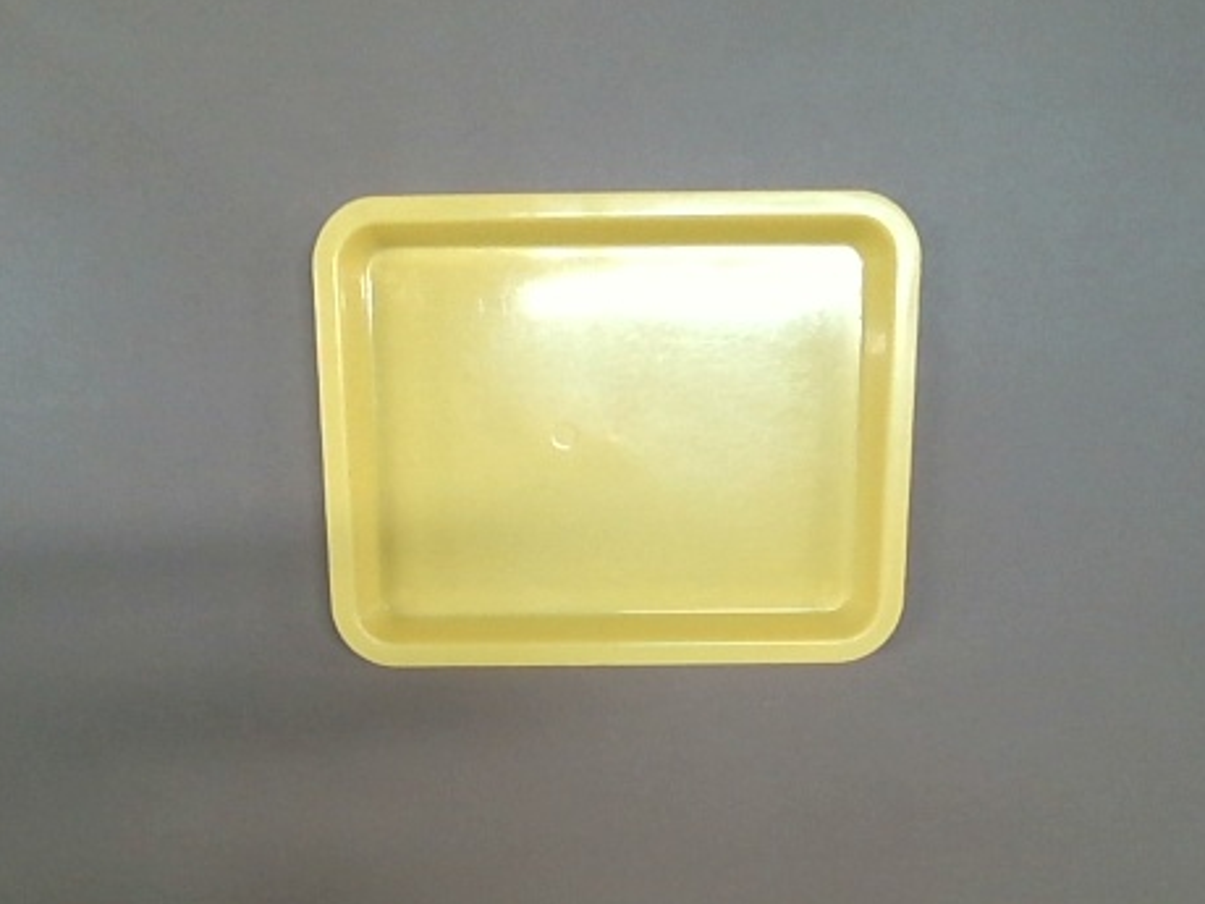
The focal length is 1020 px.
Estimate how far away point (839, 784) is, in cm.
63.5
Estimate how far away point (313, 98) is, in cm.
56.5
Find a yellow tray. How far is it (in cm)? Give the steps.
Location: (616, 415)
Endpoints: (324, 431), (911, 426)
Size in pixels = √((911 - 324)² + (431 - 426)²) = 587 px
Actual size ≈ 33.2 cm
Depth = focal length × actual size / size in pixels = 1020 × 33.2 / 587 = 57.7 cm
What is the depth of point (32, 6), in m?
0.558
